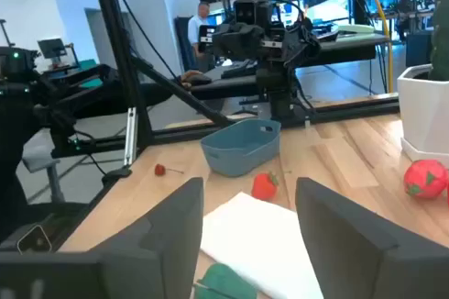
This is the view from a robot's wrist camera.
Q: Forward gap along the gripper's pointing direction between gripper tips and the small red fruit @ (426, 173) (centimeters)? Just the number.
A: 23.5
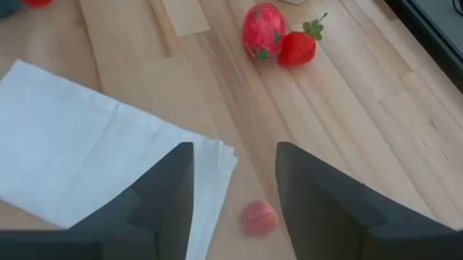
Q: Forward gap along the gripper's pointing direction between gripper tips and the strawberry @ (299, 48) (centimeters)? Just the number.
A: 26.9
